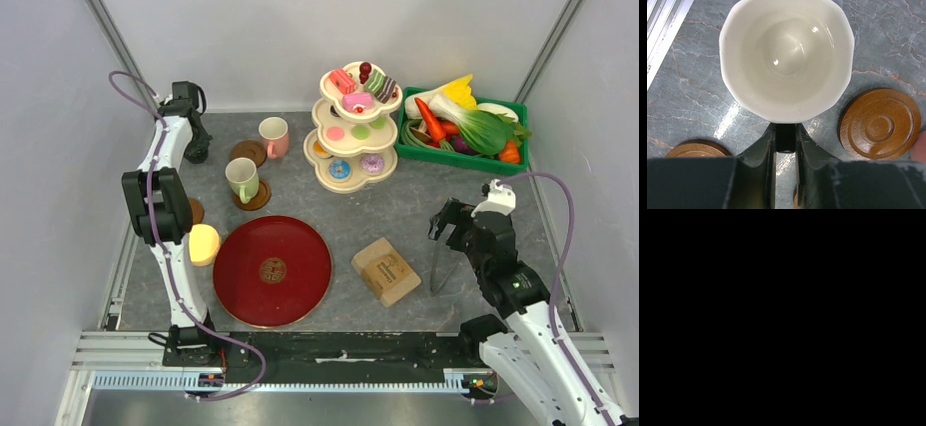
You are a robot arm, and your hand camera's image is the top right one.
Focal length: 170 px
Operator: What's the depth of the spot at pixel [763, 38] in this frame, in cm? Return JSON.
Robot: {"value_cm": 12.6}
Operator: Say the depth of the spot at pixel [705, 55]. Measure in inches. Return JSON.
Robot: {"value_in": 8.3}
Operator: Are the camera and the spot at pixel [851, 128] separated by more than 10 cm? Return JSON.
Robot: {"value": true}
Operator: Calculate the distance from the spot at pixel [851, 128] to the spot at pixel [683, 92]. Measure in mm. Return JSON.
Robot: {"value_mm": 227}
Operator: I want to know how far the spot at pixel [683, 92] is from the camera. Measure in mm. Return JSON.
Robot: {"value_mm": 222}
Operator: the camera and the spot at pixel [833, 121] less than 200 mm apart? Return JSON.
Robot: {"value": false}
